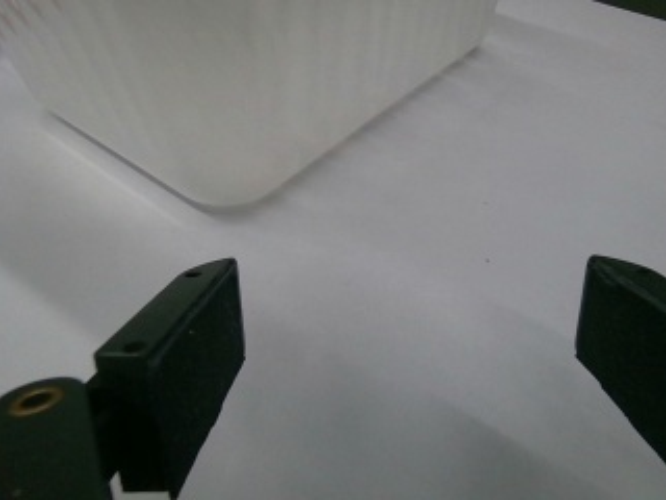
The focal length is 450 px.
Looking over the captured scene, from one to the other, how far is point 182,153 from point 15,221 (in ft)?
0.226

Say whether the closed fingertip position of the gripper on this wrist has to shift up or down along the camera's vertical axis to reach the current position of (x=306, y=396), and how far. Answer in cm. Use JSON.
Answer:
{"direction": "down", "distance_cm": 3.4}

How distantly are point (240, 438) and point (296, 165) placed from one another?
96 mm

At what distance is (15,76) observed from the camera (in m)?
0.235

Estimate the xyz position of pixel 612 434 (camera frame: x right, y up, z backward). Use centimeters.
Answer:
(7.6, -5.0, -11.7)

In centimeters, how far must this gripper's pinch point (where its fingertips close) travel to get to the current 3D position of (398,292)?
3.9

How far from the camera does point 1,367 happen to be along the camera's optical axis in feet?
0.430

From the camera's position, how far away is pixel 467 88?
9.50 inches

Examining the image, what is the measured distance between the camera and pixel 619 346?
0.080 m

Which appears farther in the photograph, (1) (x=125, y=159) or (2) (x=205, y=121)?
(1) (x=125, y=159)

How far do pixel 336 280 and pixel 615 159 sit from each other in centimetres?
15.0

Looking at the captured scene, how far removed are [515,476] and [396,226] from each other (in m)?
0.092

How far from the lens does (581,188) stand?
18.7cm

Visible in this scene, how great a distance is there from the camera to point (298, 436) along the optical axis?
0.386 feet

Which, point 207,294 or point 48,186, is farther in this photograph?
point 48,186

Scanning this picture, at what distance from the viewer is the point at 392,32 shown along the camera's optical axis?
0.581 ft

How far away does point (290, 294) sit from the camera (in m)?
0.149

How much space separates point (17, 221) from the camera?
16.9 cm

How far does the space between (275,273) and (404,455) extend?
0.231 feet

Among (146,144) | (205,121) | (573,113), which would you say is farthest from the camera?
(573,113)

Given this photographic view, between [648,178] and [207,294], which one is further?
[648,178]

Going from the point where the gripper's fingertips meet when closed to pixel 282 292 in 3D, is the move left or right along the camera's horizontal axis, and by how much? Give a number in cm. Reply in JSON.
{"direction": "left", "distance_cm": 3.5}

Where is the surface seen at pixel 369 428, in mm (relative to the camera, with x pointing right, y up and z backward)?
(10, -47, -119)

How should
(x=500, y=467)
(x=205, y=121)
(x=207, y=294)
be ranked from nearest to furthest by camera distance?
(x=207, y=294)
(x=500, y=467)
(x=205, y=121)

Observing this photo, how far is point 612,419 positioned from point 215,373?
108mm

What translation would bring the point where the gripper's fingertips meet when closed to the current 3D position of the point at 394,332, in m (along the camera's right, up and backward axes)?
(0.001, -0.019, -0.028)

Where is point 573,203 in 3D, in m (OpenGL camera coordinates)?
(0.100, 0.020, -0.180)
